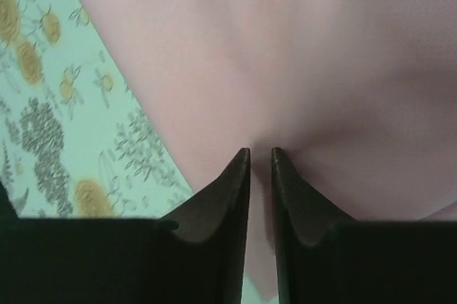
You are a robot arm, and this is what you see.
- How far should the hand move laterally to line up with the pink cloth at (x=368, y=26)?
(1) right 35 millimeters
(2) left 35 millimeters
- (1) right 35 millimeters
- Distance the end effector must still advance to draw level with the pink cloth? I need it in mm.
- 16 millimeters
